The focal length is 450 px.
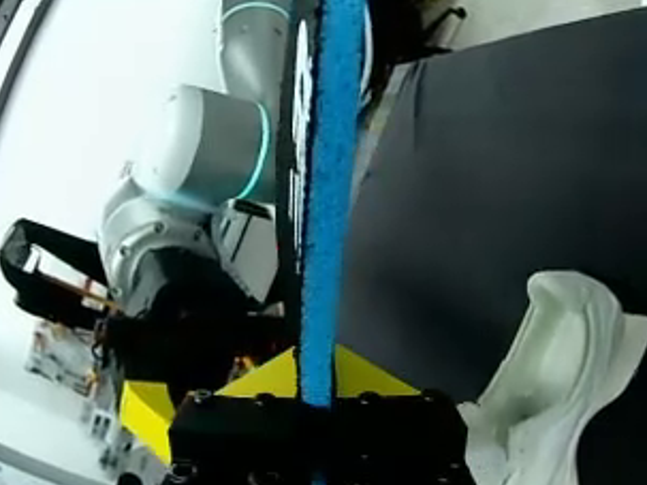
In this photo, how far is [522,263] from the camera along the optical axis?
477 mm

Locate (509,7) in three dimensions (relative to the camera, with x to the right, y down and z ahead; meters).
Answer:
(0.962, -1.168, 1.936)

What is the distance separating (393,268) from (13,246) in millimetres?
2097

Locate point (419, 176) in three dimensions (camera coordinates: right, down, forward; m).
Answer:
(0.164, -0.111, 0.752)

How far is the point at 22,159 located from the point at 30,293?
49.10 inches

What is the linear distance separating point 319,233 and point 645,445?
0.36m

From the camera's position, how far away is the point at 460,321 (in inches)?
21.23

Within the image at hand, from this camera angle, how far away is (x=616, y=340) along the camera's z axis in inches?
11.76

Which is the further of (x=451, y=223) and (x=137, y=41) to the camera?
(x=137, y=41)

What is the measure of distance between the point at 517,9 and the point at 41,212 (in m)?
3.25

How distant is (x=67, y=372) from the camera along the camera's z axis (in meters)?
3.08

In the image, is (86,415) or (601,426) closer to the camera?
(601,426)

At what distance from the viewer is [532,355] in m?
0.33

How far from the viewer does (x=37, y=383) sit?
302.2 centimetres

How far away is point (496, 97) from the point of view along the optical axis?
612 mm

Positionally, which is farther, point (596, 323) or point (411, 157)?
point (411, 157)

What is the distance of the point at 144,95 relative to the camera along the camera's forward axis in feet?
9.13

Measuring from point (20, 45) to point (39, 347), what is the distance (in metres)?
2.26

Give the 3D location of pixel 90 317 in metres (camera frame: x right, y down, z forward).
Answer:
(-1.237, 0.437, 2.181)

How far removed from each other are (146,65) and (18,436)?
9.639 ft

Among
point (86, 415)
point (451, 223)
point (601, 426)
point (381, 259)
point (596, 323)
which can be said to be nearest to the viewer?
point (596, 323)

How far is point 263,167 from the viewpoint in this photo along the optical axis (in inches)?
16.02

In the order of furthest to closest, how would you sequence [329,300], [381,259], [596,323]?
[381,259]
[596,323]
[329,300]
